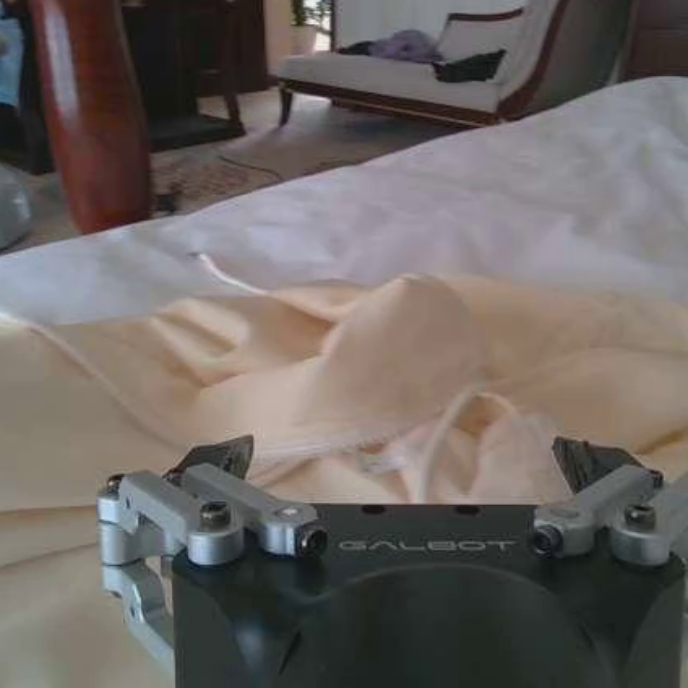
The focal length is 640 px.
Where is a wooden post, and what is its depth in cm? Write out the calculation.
Pixel: (91, 94)
Edge pixels: (41, 74), (129, 56)
Span in pixels = sqrt((129 - 41)**2 + (74 - 56)**2) = 90 px
Physical span ~ 8.8 cm
Distance = focal length * physical span / span in pixels = 640 * 8.8 / 90 = 62.6 cm
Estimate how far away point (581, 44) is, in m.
2.754
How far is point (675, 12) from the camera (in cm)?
249.8
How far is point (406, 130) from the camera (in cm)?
376.4
